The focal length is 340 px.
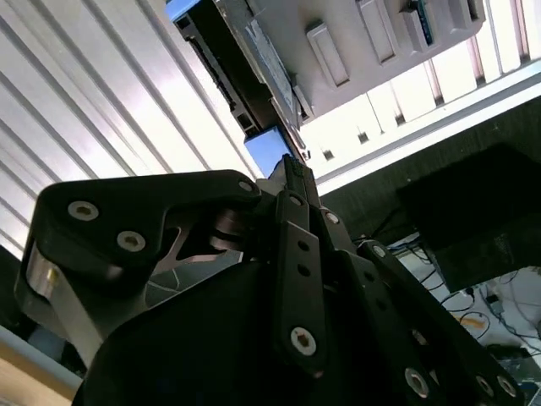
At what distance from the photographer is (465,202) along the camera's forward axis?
43.76 inches

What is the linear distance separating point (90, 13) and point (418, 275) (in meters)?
1.41

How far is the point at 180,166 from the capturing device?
0.36m

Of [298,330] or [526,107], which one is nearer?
[298,330]

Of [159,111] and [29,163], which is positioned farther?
[29,163]

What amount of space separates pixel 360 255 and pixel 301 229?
0.096ft

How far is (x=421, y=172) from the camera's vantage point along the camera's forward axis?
1.28 metres

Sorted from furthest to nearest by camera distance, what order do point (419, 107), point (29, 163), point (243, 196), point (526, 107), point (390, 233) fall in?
point (390, 233)
point (526, 107)
point (29, 163)
point (419, 107)
point (243, 196)

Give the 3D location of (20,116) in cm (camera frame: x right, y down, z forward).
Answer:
(-25.2, -8.6, 33.5)

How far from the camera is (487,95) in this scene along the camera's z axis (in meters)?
0.32

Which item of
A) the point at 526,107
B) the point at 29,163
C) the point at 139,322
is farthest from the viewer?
the point at 526,107

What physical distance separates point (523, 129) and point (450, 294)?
715 mm

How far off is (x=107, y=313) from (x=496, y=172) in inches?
52.97

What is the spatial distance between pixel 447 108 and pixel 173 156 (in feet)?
0.93

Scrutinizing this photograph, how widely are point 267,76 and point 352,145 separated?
0.617ft

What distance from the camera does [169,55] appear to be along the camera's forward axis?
304 millimetres

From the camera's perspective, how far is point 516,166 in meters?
1.10

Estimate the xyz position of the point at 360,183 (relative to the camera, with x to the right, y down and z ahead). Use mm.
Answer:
(359, -68, 1316)

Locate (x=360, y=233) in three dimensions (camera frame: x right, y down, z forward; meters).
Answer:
(0.394, 0.137, 1.444)

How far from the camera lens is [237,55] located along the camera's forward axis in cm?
16.1

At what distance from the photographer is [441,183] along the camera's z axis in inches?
49.40

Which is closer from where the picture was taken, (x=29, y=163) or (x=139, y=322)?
(x=139, y=322)

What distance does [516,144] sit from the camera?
1208mm
